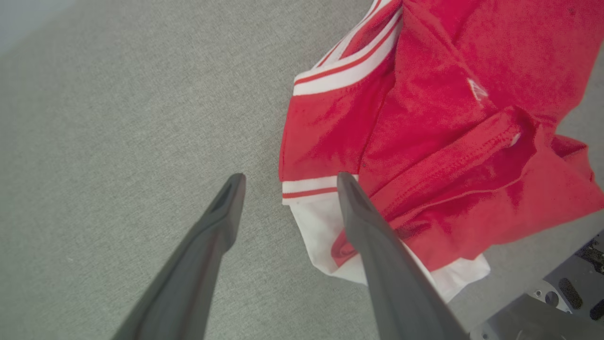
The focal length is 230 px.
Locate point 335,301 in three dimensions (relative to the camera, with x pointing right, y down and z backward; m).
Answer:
(0.028, 0.111, -0.181)

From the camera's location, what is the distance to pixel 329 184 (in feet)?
0.57

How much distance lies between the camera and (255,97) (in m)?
0.20

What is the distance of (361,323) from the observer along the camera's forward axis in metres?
0.18

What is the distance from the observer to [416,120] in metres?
0.15

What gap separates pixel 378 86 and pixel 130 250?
24.1 cm

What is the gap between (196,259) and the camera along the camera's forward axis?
65 millimetres

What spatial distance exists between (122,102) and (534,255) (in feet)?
1.28

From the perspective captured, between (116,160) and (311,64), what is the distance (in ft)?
0.62

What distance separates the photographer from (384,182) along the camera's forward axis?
162 mm

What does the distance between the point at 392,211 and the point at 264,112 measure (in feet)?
0.41

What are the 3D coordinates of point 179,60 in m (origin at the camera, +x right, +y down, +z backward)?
(-0.111, -0.094, -0.209)

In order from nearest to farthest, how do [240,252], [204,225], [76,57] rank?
[204,225] < [240,252] < [76,57]

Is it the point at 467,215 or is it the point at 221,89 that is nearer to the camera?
the point at 467,215

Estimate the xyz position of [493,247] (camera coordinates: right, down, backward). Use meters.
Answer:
(0.161, 0.071, -0.185)

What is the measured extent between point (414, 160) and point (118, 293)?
257mm

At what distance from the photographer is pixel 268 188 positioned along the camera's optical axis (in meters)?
0.19

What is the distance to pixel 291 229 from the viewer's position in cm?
18.3

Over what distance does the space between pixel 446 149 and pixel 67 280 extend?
32.2cm

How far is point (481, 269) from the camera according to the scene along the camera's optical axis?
0.566 feet

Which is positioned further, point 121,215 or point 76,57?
point 76,57

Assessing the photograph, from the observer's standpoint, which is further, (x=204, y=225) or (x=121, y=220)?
(x=121, y=220)

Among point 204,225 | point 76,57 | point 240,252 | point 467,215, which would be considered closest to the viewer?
point 204,225
